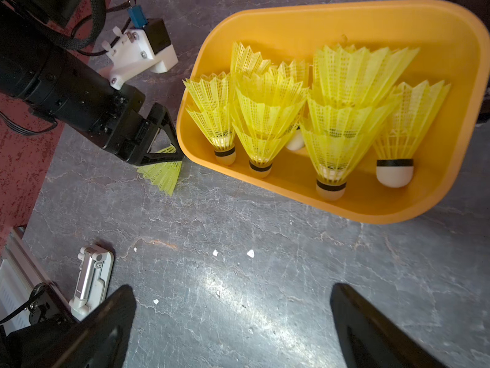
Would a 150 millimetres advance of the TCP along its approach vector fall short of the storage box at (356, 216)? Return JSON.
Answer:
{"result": false}
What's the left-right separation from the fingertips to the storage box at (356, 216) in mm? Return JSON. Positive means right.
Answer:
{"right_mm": 89}
